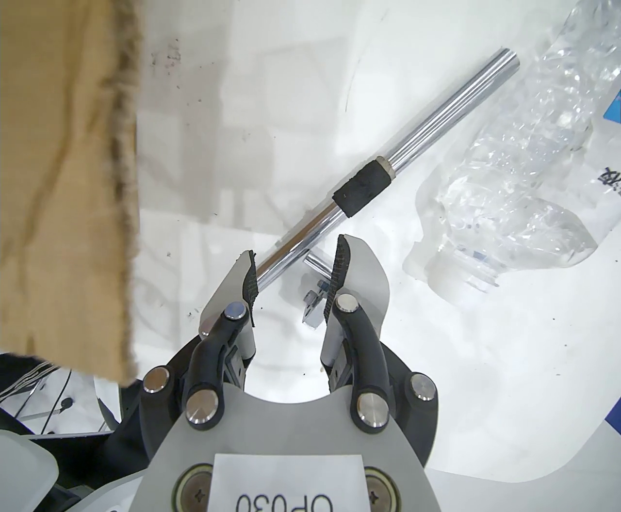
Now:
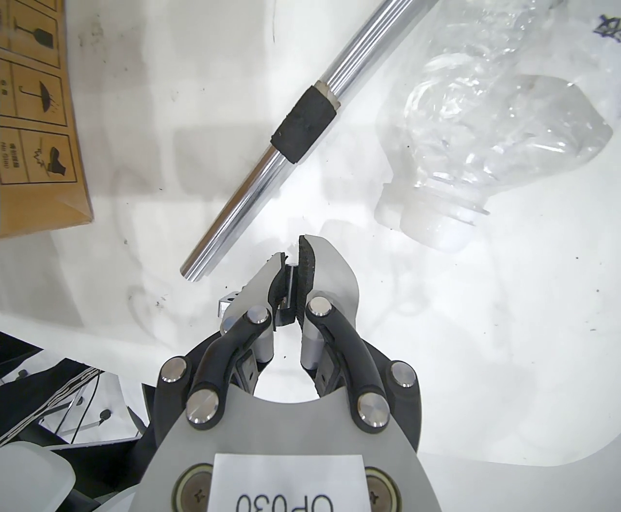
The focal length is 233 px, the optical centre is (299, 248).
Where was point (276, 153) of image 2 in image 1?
[337, 208]
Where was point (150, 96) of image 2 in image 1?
[221, 131]
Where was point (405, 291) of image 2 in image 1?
[418, 329]
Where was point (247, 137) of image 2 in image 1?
[307, 185]
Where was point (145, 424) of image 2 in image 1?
[117, 420]
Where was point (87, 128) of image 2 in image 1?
[147, 145]
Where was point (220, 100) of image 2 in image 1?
[288, 149]
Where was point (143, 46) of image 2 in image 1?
[222, 84]
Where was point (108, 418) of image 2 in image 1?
[70, 406]
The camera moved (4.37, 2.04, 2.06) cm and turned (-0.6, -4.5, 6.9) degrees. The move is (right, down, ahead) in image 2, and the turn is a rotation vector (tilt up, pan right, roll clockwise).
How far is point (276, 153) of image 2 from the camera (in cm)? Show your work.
In image 1: (337, 208)
Lens distortion: small
With the camera's turn undone = (337, 208) rotated by (0.6, 4.5, -6.9) degrees = (351, 199)
Disparity in x = 351 - 276 = 75 px
Pixels from centre = 351 - 299 = 52 px
Depth = (focal length · move right - pixels from centre · move ahead) / disparity = (233 · 4.37 - 52 · 2.06) / 75 = (1018.21 - 107.12) / 75 = 911.09 / 75 = 12.1 cm
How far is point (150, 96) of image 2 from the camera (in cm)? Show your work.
In image 1: (221, 131)
Lens distortion: too large to triangulate
Depth by eye ≈ 14.3 cm
